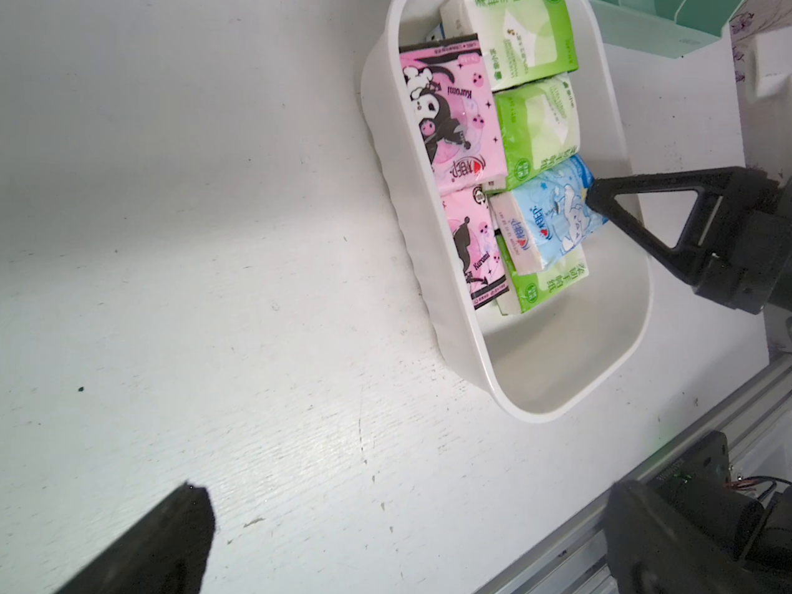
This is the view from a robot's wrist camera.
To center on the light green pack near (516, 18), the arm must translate right.
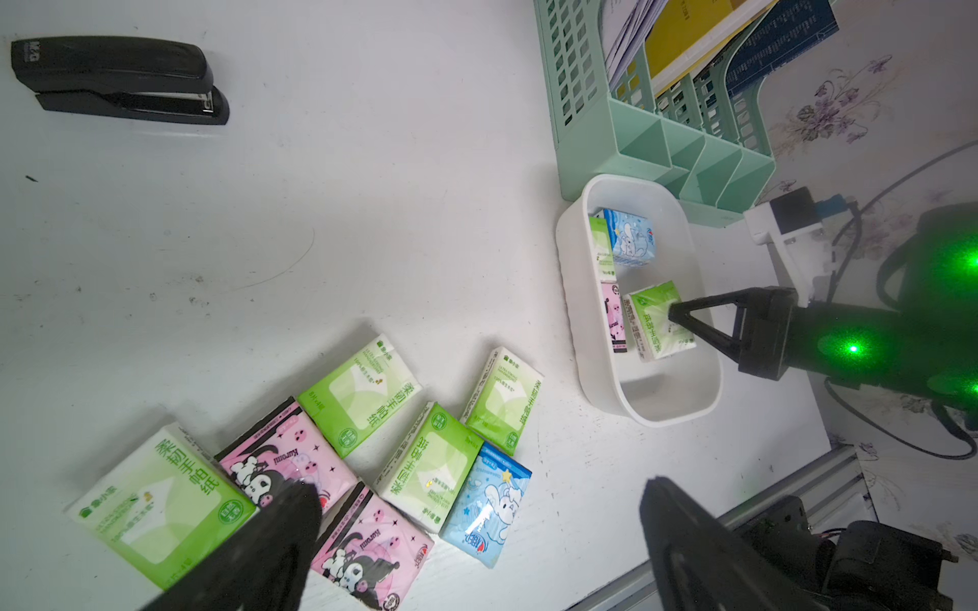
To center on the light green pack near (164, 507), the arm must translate left.
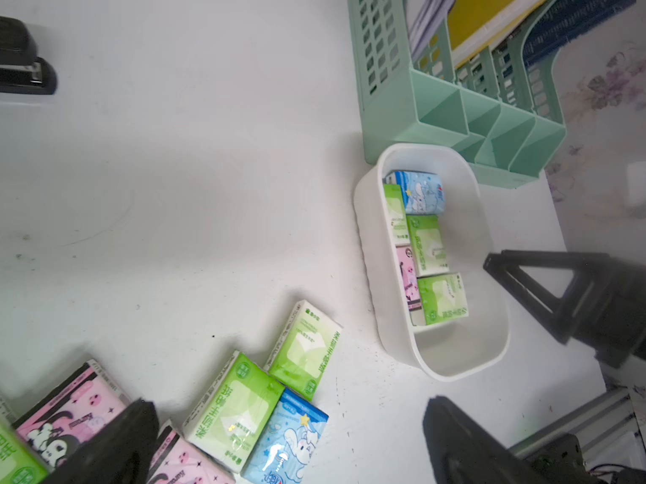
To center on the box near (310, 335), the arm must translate right.
